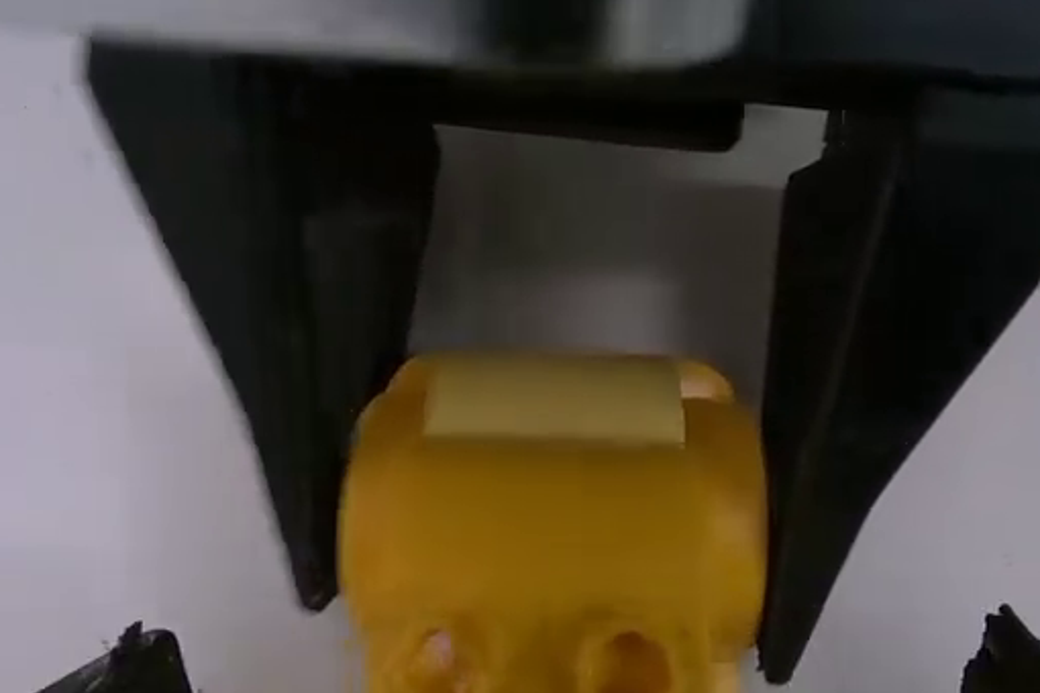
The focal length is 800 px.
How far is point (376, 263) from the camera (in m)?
0.117
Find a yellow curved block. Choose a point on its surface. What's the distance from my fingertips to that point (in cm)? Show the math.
Where the fingertips would meet: pixel (570, 675), depth ≈ 9.5 cm
Yellow curved block: pixel (555, 516), depth ≈ 8.7 cm
Forward = object depth - fingertip depth = 8.7 - 9.5 = -0.8 cm
Right of the fingertips ≈ -0.2 cm
Down from the fingertips ≈ -2.0 cm
Distance = √(forward² + right² + down²) = √((-0.8)² + (-0.2)² + (-2.0)²) = 2.2 cm
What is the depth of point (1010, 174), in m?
0.072
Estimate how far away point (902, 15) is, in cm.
6.9
